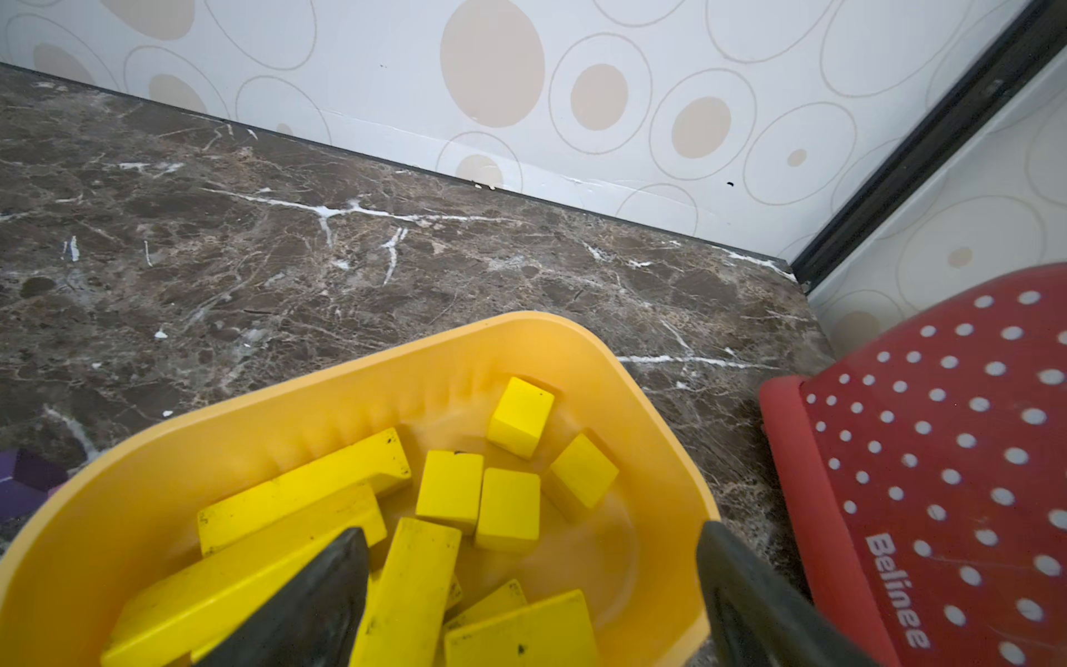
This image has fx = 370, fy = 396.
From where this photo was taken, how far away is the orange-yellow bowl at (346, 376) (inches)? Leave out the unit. 7.1
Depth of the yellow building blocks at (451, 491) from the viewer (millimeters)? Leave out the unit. 188
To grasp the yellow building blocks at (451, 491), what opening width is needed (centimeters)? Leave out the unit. 3.0
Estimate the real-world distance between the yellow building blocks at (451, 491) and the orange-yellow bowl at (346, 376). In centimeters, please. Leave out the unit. 7.4
